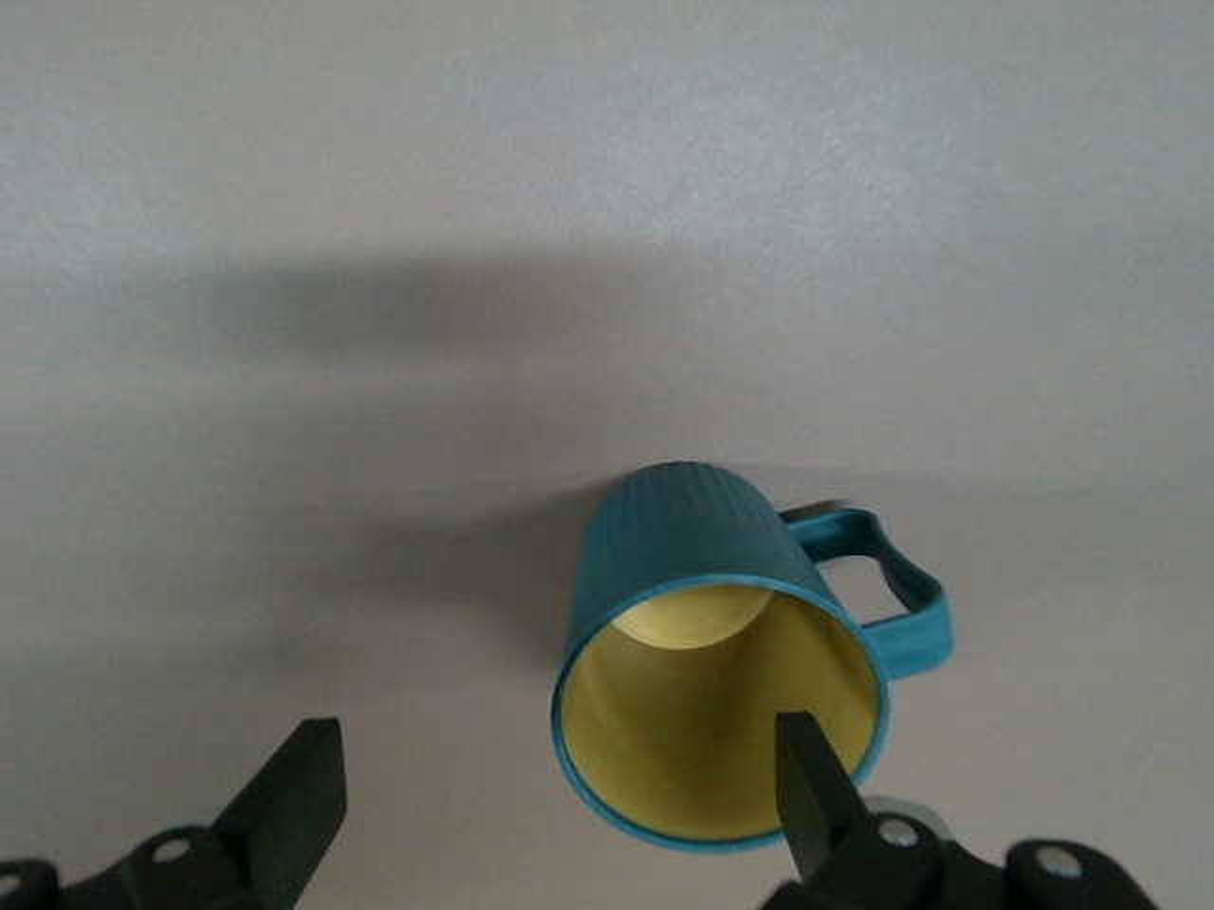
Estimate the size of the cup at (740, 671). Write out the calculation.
True size ≈ 8.4 cm
Edges: (569, 620), (889, 715)
Size in the image = √((889 - 569)² + (715 - 620)²) = 334 px
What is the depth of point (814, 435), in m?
0.25
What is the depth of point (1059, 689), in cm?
28.2
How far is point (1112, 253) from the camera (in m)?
0.23
